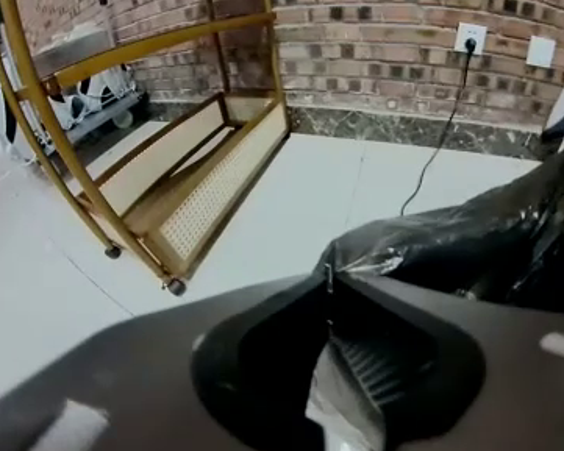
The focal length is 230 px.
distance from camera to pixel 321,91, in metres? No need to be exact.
0.72 metres.
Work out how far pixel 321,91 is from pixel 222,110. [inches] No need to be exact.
16 inches.
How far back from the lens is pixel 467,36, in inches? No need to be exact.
15 inches.
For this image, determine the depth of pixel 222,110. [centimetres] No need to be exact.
85 centimetres.
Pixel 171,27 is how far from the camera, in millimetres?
722 millimetres.
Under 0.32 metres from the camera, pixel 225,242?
No.
